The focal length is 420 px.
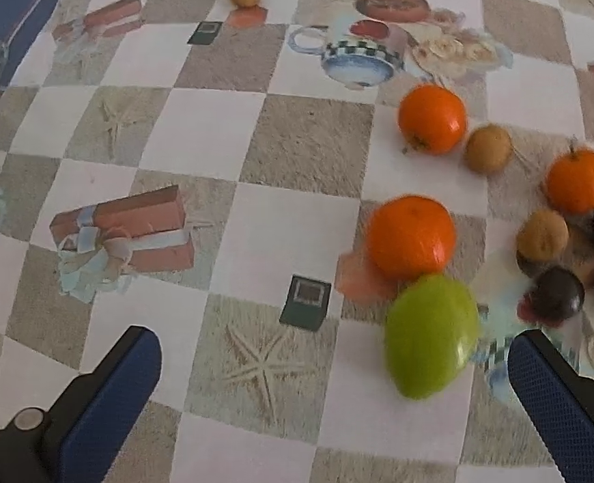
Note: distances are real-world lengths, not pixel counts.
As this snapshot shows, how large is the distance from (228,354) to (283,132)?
0.121 metres

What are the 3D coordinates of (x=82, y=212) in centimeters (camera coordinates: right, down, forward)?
(-13.0, -1.5, 23.0)

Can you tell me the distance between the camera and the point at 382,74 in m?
0.233

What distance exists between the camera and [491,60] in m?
0.226

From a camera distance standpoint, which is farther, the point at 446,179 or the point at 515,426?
the point at 446,179

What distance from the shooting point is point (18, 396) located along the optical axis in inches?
7.78

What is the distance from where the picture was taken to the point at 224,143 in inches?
9.08

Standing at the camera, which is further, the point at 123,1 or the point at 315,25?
the point at 123,1

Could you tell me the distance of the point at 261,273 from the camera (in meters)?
0.203

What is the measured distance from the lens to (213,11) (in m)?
0.271

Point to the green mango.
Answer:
(431, 335)

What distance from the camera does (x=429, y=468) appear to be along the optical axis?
16.2cm

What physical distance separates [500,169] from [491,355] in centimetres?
9.8

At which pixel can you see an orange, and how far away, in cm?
(411, 236), 16.9 cm

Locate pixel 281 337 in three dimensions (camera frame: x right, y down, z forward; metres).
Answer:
(-0.007, 0.044, 0.192)

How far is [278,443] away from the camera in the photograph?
176mm

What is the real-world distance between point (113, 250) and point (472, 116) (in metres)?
0.215

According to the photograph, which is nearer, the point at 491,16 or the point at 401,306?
the point at 401,306

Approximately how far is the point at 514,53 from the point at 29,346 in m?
0.351
